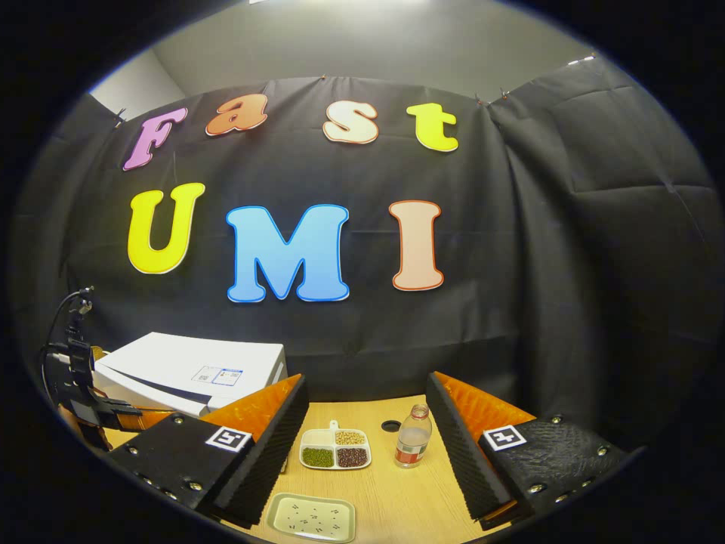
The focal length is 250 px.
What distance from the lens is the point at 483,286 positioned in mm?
677

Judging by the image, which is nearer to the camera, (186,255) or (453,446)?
(453,446)

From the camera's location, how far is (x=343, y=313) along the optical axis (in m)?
0.633

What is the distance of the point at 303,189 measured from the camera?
0.618m

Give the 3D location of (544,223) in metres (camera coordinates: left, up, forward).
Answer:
(-0.554, 0.173, 0.567)

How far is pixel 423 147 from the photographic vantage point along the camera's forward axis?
0.677m

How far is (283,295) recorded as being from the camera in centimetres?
60.7

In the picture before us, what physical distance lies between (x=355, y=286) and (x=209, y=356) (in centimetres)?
41.4

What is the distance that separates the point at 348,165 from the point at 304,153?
0.456 ft

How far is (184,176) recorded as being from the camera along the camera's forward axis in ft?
1.789

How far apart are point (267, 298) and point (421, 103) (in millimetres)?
945

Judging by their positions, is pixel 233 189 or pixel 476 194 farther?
pixel 476 194

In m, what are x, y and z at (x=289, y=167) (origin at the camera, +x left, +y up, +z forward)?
(0.210, 0.341, 0.611)

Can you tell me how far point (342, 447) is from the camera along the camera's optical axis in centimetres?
40.8

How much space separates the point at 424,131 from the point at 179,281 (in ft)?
3.105

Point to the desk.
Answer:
[396, 491]

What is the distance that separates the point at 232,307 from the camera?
0.582 meters

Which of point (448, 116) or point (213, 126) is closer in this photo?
point (213, 126)
